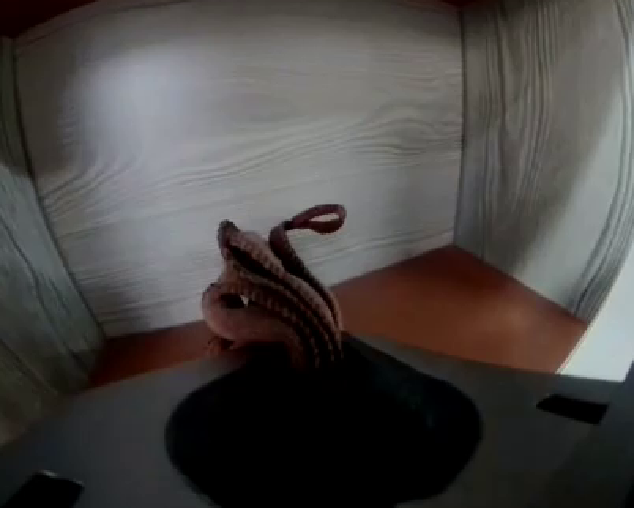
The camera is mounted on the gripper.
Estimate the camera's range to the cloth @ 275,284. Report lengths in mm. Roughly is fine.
96
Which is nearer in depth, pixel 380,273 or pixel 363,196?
pixel 363,196
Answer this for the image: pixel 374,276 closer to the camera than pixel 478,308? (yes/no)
No
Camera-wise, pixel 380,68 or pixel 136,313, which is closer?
pixel 380,68
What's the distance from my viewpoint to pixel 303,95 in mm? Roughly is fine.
111
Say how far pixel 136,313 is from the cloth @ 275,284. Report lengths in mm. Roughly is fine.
117
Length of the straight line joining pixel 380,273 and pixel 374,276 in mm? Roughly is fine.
6
